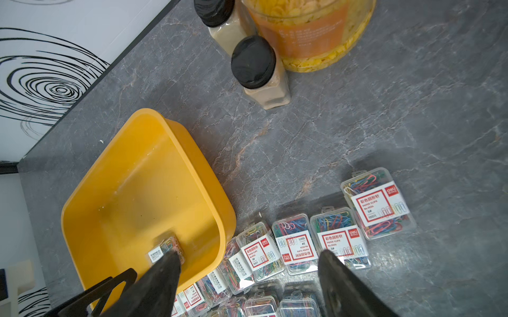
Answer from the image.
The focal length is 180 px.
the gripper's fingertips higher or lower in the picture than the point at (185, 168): lower
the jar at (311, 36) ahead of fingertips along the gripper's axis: 13.2 cm
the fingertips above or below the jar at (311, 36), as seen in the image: below
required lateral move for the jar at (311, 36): right
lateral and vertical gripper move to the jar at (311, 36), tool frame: right by 5.6 cm, up by 10.9 cm
